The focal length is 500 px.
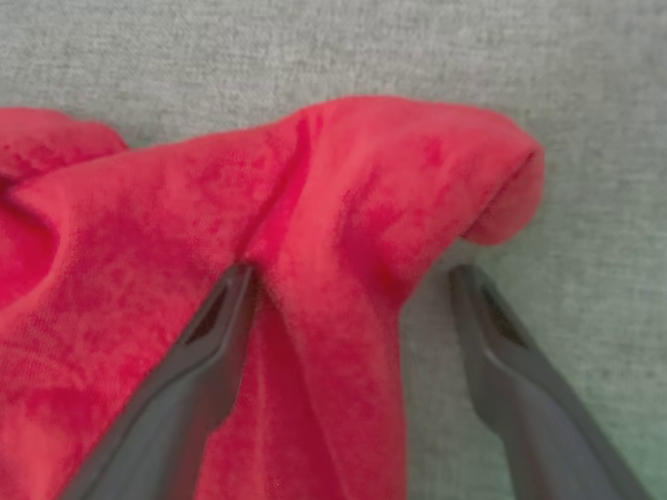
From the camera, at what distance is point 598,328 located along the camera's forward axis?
0.103m

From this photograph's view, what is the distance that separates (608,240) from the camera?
0.105 metres

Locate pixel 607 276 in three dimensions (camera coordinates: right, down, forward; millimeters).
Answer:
(59, 6, 104)

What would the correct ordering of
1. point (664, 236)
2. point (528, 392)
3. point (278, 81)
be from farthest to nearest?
point (278, 81) → point (664, 236) → point (528, 392)

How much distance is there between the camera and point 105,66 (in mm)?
135

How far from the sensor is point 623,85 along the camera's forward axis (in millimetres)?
106

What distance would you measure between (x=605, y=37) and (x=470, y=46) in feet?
0.097

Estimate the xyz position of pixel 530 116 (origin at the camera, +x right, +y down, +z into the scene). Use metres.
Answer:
(0.045, -0.030, 0.110)

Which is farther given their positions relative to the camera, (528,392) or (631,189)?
(631,189)

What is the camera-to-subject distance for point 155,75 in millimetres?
132

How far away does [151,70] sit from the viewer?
13.2cm

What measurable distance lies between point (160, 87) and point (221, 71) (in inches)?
0.68

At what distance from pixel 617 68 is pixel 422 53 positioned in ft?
0.143

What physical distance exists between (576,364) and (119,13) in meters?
0.145

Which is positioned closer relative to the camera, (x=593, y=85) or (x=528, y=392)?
(x=528, y=392)

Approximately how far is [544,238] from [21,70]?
0.482 ft

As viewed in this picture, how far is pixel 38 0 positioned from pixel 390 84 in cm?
10.5

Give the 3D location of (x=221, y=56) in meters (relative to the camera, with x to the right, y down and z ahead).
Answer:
(-0.029, -0.050, 0.128)

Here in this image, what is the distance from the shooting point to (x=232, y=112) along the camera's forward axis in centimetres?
12.7

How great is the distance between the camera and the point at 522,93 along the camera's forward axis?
11.1 centimetres

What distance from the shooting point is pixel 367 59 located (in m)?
0.119

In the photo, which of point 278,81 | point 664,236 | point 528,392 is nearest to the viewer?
point 528,392

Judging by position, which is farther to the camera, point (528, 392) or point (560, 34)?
point (560, 34)
